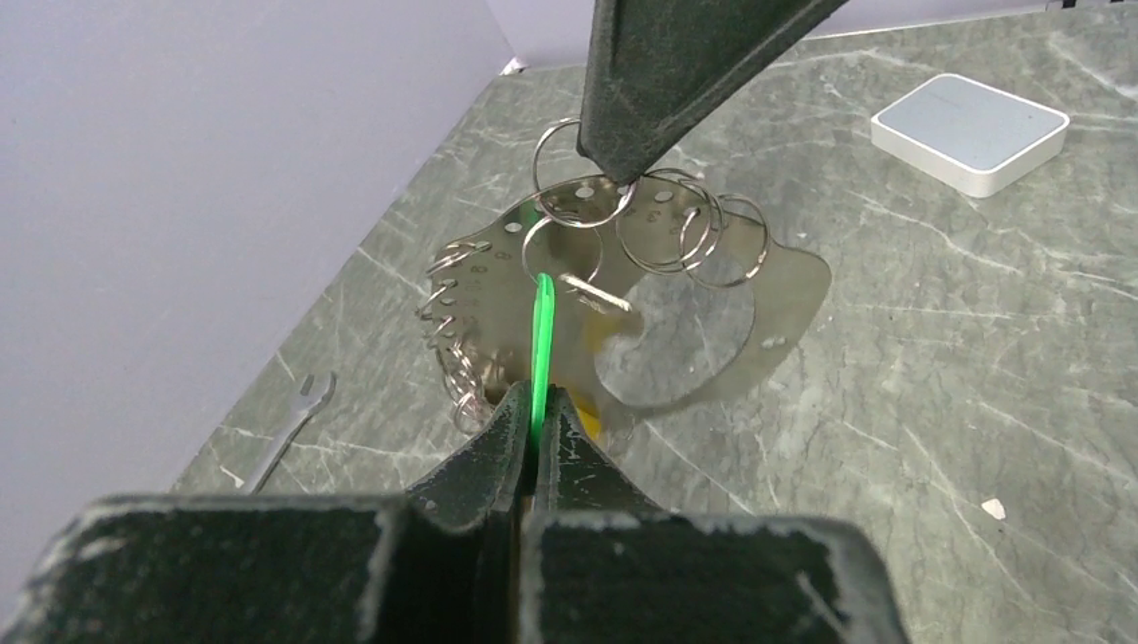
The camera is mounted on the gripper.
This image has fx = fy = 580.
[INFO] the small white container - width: 4.3 inches
